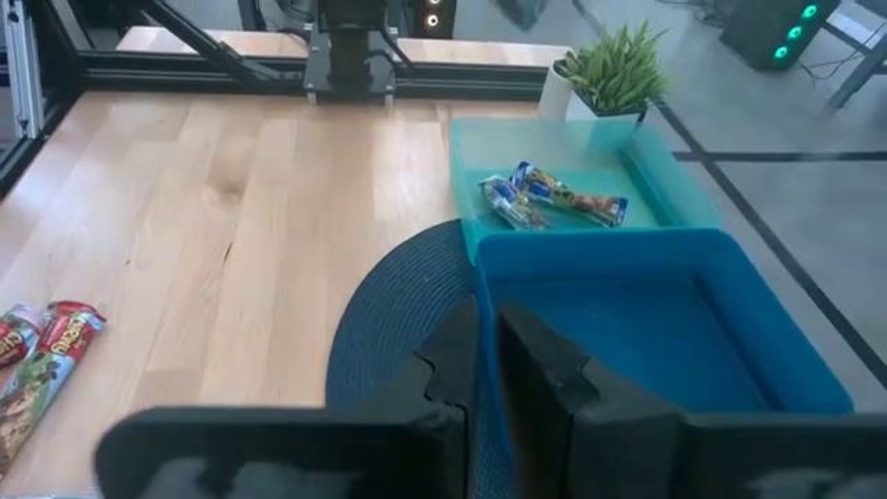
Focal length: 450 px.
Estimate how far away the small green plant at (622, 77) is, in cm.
54.8
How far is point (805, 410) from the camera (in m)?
0.362
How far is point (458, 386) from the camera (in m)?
0.065
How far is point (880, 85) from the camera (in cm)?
330.0
